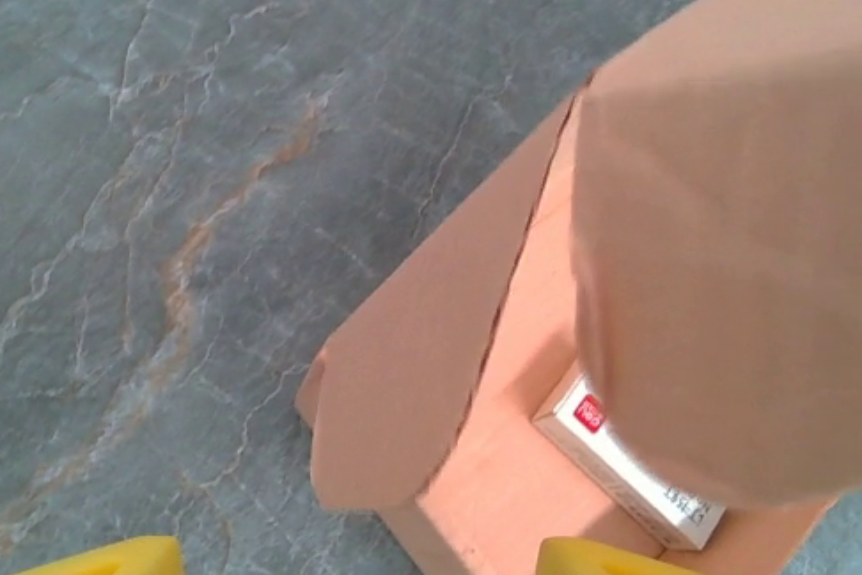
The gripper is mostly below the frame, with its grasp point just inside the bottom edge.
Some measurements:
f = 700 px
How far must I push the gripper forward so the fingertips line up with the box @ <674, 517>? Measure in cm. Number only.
7.9

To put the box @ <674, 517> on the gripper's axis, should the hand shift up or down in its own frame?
down

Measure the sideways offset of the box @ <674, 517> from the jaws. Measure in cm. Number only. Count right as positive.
8.7

